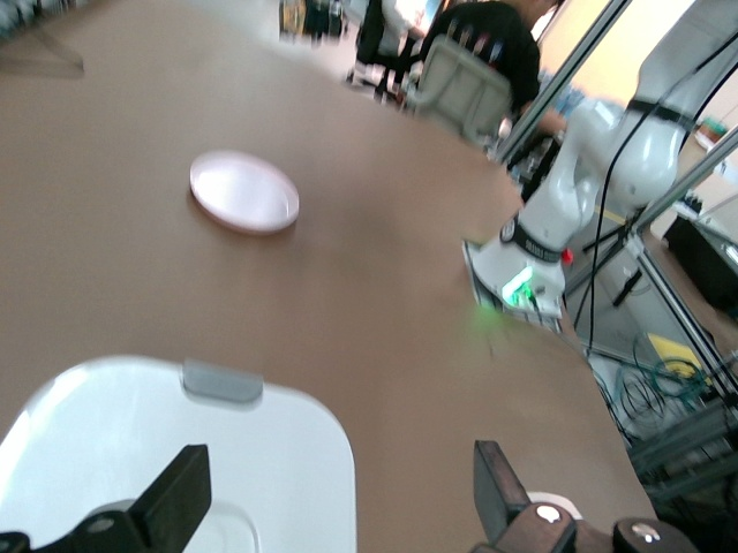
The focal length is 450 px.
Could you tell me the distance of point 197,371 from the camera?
35.2 centimetres

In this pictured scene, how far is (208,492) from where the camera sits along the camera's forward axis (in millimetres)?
149

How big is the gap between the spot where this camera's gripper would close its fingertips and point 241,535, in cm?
18.3

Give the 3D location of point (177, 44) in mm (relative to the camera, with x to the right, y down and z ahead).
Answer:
(-471, -572, 1067)

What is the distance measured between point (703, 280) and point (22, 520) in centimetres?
193.6

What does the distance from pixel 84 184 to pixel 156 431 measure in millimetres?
497

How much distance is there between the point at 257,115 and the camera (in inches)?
39.74

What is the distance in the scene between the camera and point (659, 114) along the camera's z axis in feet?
2.177

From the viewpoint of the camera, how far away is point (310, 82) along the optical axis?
1.277 meters

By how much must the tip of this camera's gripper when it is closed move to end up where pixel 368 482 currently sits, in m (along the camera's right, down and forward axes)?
(0.005, 0.178, 0.368)

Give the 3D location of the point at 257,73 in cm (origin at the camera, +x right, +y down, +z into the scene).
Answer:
(-30.0, -54.5, 115.9)

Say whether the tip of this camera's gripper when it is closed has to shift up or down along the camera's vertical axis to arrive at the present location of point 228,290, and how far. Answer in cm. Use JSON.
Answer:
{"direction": "up", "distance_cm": 4.9}

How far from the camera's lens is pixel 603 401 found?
86.5 centimetres

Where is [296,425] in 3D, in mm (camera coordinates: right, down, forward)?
(-61, 117, 362)

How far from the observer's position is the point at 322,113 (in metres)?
1.170

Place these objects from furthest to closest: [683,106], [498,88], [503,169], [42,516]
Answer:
[498,88] → [503,169] → [683,106] → [42,516]

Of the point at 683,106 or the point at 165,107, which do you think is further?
the point at 165,107

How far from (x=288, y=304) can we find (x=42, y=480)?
42.1 centimetres

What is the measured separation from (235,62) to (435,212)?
646 millimetres

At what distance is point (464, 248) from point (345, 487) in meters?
0.753

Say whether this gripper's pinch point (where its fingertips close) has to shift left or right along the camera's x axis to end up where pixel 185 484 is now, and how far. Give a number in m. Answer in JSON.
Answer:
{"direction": "left", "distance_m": 0.045}

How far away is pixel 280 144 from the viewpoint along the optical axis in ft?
3.183

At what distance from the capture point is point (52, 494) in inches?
10.22

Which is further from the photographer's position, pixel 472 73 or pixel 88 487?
pixel 472 73

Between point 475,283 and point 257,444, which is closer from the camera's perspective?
point 257,444

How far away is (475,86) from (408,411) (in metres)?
1.799

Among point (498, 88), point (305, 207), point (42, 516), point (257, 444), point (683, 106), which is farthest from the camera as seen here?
point (498, 88)
